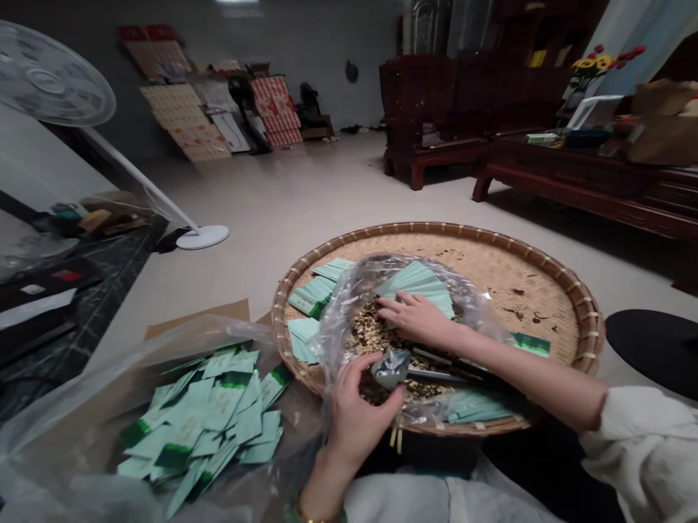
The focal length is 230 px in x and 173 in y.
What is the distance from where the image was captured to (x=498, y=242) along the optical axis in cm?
61.8

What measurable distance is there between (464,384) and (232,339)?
52.4 centimetres

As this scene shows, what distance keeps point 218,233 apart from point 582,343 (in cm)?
203.0

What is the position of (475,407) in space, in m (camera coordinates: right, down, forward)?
(0.178, 0.273, 0.303)

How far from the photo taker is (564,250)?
1.476 m

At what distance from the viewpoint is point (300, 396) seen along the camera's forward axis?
1.454 feet

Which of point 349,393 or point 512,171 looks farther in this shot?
point 512,171

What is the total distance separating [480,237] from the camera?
65.2cm

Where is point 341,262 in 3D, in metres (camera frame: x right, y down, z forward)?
(-0.022, 0.005, 0.721)

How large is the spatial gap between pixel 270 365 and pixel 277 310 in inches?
6.65

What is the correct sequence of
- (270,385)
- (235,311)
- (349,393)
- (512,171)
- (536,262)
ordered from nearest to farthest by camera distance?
(349,393) → (270,385) → (536,262) → (235,311) → (512,171)

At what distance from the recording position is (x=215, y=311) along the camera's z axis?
2.341ft

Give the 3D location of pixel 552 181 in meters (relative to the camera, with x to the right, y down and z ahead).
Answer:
(1.082, -0.566, 1.097)

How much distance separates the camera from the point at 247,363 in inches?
21.82

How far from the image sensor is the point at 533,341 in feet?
1.332

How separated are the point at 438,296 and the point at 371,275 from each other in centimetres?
14.3

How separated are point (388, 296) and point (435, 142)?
1964mm

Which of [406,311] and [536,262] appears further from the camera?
[536,262]

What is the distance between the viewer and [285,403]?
17.75 inches

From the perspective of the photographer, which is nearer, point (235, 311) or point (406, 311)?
point (406, 311)

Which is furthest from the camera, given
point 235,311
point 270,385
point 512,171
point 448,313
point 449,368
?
point 512,171

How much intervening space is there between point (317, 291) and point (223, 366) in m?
0.323

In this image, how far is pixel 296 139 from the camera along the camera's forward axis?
4.336 m
